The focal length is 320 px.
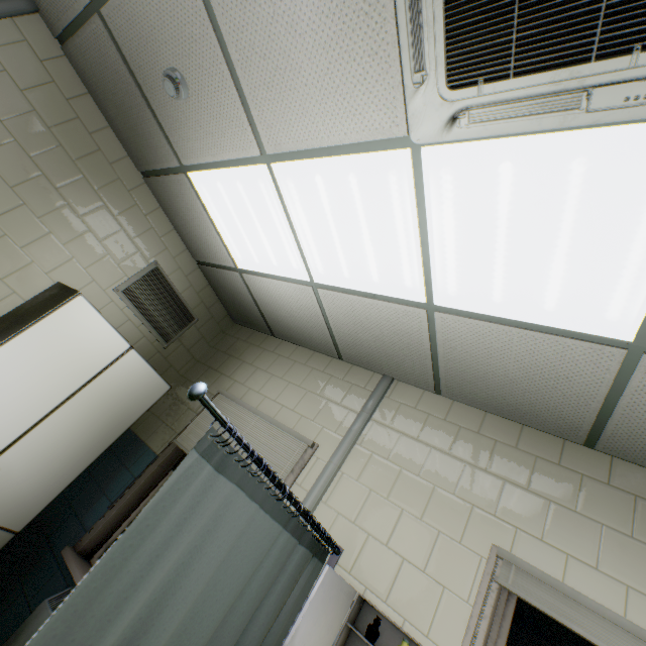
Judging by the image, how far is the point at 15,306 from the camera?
8.63 ft

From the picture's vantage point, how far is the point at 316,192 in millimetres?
2000

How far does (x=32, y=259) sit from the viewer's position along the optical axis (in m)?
2.65

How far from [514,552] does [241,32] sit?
3158 millimetres

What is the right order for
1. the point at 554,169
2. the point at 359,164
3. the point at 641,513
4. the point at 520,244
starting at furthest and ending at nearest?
the point at 641,513 → the point at 359,164 → the point at 520,244 → the point at 554,169

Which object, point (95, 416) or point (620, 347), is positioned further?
point (95, 416)

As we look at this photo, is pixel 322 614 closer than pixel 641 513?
Yes

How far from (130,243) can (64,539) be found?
2679 mm

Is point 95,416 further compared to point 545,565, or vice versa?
point 95,416

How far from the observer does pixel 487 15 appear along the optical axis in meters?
1.02

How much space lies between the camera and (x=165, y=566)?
2.79 ft

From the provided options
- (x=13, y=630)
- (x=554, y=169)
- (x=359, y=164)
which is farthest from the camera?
(x=13, y=630)

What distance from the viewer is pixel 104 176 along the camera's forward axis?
2.90 meters

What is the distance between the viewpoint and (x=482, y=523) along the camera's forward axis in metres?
2.01

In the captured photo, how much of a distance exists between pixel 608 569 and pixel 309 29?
3.04 meters

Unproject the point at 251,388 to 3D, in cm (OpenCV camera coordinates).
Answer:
(-75, 69, 342)

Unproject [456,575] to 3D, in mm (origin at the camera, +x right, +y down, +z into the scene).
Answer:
(774, 1462, 1868)

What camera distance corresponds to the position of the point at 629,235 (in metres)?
1.25

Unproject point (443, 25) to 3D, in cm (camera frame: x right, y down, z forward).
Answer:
(41, -101, 109)

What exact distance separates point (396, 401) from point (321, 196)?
1.80 metres

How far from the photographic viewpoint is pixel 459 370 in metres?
2.36

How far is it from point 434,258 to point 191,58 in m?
1.82

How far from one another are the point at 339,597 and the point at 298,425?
137cm
